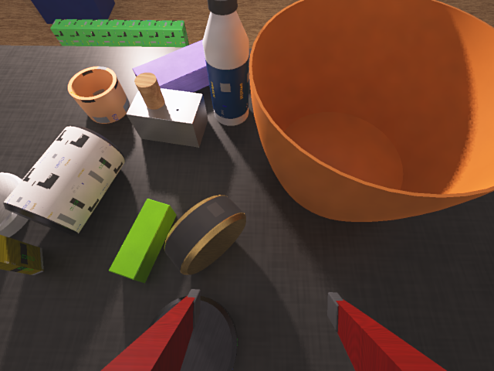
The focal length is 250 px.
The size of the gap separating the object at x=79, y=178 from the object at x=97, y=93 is 0.053 m.
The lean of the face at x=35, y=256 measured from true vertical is 0°.
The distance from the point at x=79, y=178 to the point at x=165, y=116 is 0.122 m.
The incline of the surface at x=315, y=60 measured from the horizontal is 76°.
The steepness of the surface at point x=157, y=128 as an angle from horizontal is 90°.
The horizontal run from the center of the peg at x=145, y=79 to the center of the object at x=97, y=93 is 0.103 m.
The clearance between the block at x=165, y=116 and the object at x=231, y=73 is 0.012 m.
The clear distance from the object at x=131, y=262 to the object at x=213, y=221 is 0.023 m.
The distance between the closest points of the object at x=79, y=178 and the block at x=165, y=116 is 0.045 m.
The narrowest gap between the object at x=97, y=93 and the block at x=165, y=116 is 0.038 m.
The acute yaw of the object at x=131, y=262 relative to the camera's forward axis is 18°.
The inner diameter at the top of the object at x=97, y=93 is 0.056 m.
